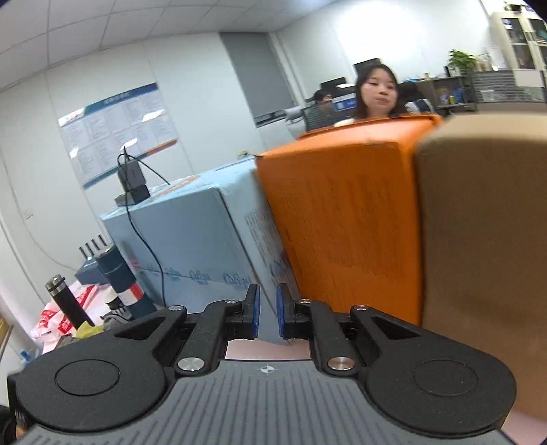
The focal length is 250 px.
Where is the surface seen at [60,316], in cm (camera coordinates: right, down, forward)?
(-75.3, 31.7, 66.3)

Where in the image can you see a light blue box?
(191,239)

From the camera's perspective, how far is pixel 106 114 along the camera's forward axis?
2.082m

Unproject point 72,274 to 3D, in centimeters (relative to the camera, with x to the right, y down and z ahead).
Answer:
(-190.8, 44.6, 194.5)

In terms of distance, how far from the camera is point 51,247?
1804 millimetres

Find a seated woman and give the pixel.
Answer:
(375, 92)

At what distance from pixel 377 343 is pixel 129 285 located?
0.614 metres

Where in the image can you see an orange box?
[342, 222]

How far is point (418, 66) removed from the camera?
2446 millimetres

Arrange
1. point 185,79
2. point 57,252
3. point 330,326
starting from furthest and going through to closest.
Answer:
point 185,79
point 57,252
point 330,326

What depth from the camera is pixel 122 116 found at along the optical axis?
219.8 centimetres

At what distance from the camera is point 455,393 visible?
37 millimetres

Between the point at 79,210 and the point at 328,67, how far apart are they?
12.209 ft

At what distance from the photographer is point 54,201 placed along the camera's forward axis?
182.4 centimetres

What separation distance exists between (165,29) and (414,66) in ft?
10.503

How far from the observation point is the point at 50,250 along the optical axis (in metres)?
1.798

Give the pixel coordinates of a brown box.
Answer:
(479, 256)

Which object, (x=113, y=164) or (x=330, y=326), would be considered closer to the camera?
(x=330, y=326)

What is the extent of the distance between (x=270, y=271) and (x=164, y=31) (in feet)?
10.884

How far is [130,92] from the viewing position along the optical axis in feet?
7.259

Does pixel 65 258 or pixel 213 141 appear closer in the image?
pixel 65 258
